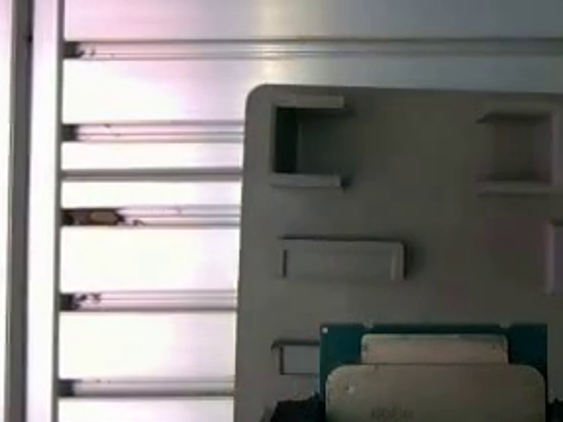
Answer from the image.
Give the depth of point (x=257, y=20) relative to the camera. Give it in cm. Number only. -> 36.8
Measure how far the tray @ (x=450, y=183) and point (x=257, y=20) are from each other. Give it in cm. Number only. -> 11.9
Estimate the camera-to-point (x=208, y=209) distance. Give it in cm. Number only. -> 37.5
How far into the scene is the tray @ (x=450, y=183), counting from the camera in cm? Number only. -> 35.3
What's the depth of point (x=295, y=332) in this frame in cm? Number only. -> 36.3
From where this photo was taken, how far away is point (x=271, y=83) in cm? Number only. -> 36.2
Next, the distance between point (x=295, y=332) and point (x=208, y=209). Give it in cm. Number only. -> 7.0
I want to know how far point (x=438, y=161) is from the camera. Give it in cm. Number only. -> 35.3
